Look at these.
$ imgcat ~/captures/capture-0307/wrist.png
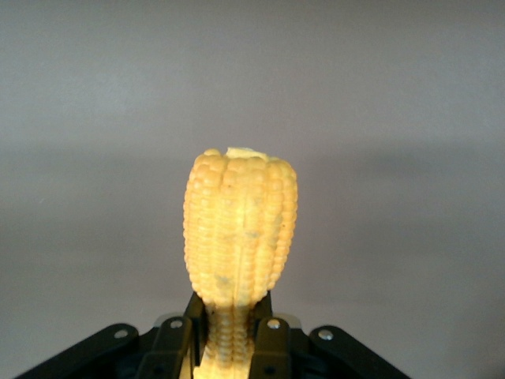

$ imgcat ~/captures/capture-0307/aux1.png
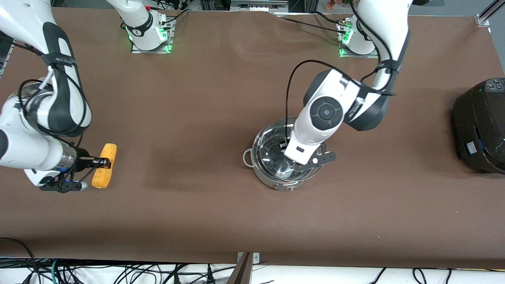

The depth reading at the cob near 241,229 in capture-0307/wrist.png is 12.1 centimetres.
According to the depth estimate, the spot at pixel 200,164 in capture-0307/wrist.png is 12.9 centimetres from the camera.
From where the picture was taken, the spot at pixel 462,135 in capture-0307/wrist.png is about 30.0 centimetres away.
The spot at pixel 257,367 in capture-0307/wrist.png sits 8.7 centimetres from the camera.
